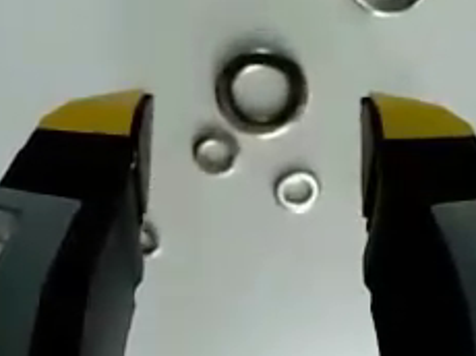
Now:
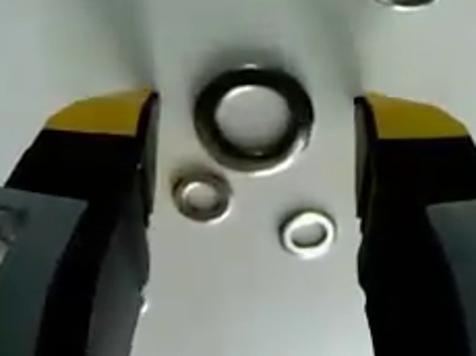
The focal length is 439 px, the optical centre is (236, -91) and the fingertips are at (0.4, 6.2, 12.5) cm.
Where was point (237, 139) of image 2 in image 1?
[247, 106]
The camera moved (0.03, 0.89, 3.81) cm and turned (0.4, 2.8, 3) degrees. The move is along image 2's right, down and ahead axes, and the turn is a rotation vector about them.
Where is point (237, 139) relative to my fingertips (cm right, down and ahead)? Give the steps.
Match in image 1: (247, 106)
Lens distortion: too large to triangulate
Estimated depth ~ 12.0 cm
Right of the camera ~ 0.0 cm
Down from the camera ~ 6.9 cm
Offset = (right, down, depth) - fingertips = (0.0, 6.9, 12.0) - (0.4, 6.2, 12.5) = (-0.4, 0.7, -0.5) cm
If I closed now, would that point be between the fingertips? yes
